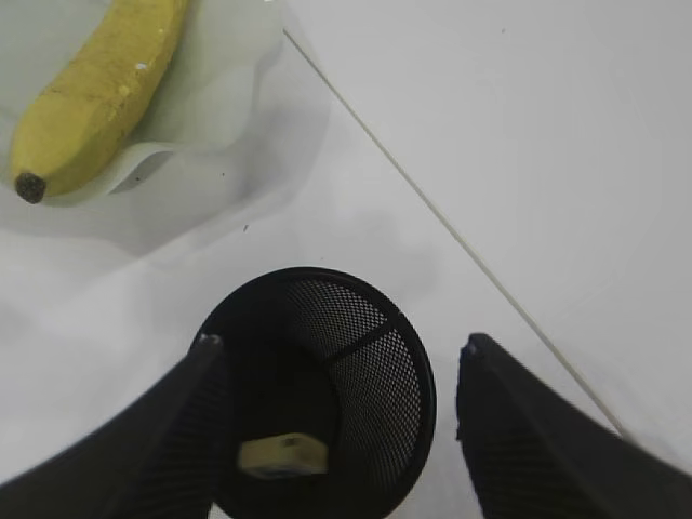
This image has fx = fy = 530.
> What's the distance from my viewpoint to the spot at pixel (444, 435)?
It's about 11.2 inches away.
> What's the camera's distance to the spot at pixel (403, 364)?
It's roughly 7.7 inches from the lens.
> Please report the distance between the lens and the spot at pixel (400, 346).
I'd say 7.7 inches.
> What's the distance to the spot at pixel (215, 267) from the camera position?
Its depth is about 11.0 inches.
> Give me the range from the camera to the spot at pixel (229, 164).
Its depth is about 12.1 inches.
